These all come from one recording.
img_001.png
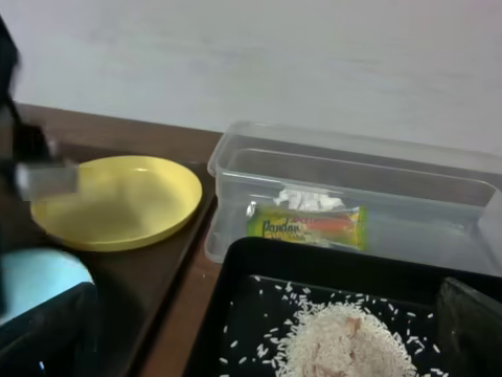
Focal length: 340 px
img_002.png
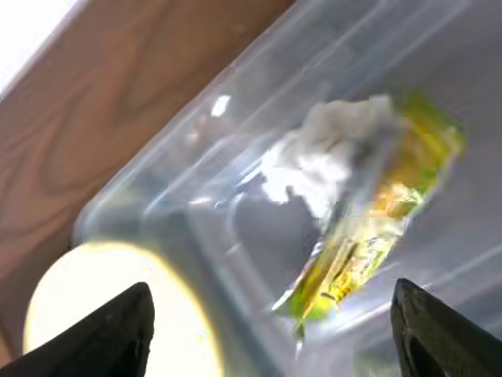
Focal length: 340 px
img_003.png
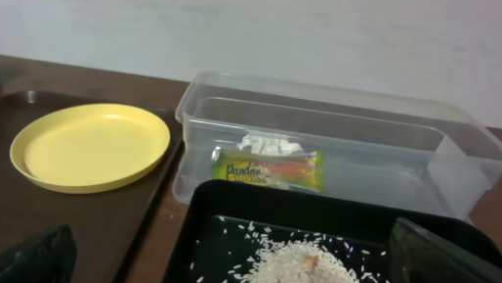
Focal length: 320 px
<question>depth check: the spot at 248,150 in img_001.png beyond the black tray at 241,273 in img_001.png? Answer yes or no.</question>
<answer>Yes.</answer>
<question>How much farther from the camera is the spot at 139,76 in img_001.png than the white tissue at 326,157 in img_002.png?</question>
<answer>436 millimetres.</answer>
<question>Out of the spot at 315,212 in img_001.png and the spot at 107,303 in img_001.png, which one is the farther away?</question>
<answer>The spot at 315,212 in img_001.png.</answer>
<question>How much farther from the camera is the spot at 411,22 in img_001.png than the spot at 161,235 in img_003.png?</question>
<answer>181 millimetres.</answer>
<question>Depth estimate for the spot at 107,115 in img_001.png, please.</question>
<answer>658 millimetres.</answer>
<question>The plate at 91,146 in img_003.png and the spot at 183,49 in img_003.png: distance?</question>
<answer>274 millimetres.</answer>
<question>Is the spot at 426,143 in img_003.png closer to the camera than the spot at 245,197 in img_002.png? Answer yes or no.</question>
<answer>No.</answer>
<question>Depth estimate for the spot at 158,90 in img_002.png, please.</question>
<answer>251 millimetres.</answer>
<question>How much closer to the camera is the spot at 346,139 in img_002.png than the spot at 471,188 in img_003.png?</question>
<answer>153 millimetres.</answer>
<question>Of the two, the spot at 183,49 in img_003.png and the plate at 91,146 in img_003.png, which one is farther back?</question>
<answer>The spot at 183,49 in img_003.png.</answer>
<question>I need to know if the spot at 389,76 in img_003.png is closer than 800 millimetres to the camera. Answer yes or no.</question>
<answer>Yes.</answer>
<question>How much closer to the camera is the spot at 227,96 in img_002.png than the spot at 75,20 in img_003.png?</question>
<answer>346 millimetres.</answer>
